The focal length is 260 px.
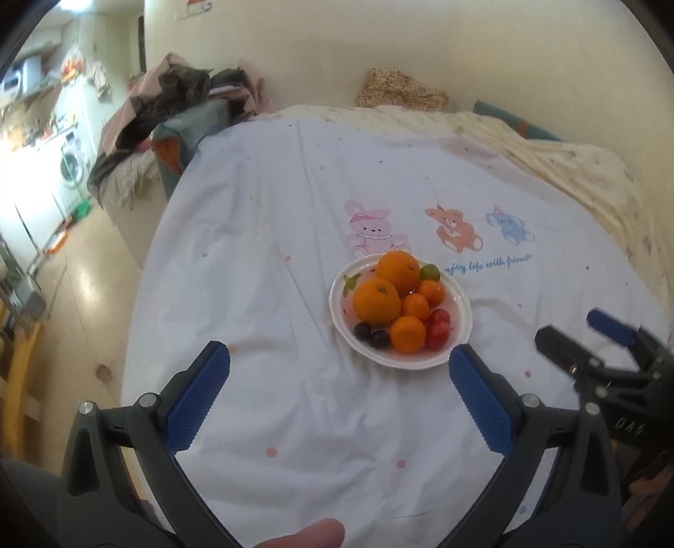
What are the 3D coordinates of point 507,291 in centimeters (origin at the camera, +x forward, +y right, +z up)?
(36.8, 28.4, -3.5)

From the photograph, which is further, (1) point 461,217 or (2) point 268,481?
(1) point 461,217

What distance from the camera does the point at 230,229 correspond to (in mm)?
415

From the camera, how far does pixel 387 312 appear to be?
0.307 meters

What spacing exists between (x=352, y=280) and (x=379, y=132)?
74.7 centimetres

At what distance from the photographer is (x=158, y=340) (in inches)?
10.18

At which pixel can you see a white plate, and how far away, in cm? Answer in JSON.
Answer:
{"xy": [463, 314], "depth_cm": 32.8}

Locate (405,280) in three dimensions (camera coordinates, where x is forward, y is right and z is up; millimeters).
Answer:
(344, 90, -14)

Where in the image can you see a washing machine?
(68,161)

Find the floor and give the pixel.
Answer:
(75, 295)

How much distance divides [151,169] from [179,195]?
323mm

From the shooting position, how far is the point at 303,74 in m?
1.202

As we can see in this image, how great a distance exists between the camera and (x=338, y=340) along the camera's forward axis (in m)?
0.302

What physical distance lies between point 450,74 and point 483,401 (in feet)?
6.671

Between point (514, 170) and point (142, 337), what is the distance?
102.2cm

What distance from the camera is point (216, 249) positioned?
37.9 cm

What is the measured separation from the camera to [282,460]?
18.8 cm

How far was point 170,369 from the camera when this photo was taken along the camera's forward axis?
233 millimetres

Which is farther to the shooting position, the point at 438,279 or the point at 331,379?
the point at 438,279

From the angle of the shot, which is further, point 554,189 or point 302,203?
point 554,189
